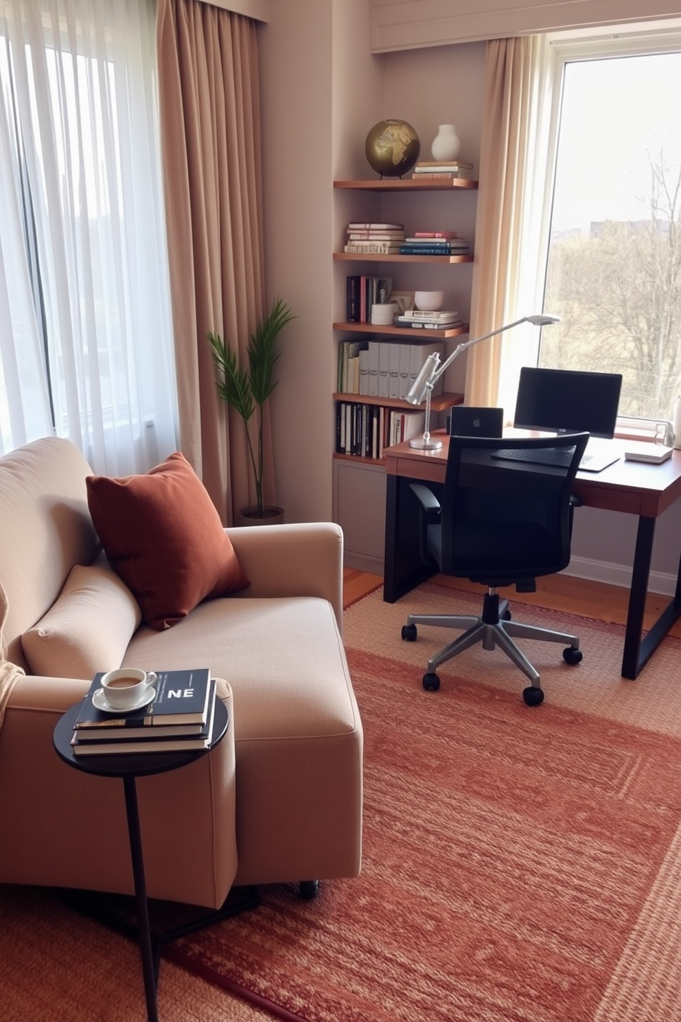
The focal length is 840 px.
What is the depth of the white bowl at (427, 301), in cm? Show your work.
Edge pixels: (414, 301), (443, 301)
Actual span ≈ 12.3 cm
Apparent span = 443 − 414 = 29 px
Distance from the camera = focal length × actual span ÷ apparent span = 840 × 12.3 ÷ 29 = 356.3 cm
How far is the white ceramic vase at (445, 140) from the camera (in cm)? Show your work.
Edge pixels: (445, 124), (445, 161)
Actual span ≈ 14.8 cm
Apparent span = 161 − 124 = 37 px
Distance from the camera = focal length × actual span ÷ apparent span = 840 × 14.8 ÷ 37 = 336.0 cm
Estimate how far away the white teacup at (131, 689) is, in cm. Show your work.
Edge pixels: (101, 686), (152, 686)
Actual span ≈ 8.8 cm
Apparent span = 152 − 101 = 51 px
Distance from the camera = focal length × actual span ÷ apparent span = 840 × 8.8 ÷ 51 = 144.9 cm
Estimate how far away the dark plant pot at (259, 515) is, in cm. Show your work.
Edge pixels: (235, 516), (284, 515)
Actual span ≈ 21.4 cm
Apparent span = √((284 − 235)² + (516 − 515)²) = 49 px
Distance from the camera = focal length × actual span ÷ apparent span = 840 × 21.4 ÷ 49 = 366.9 cm
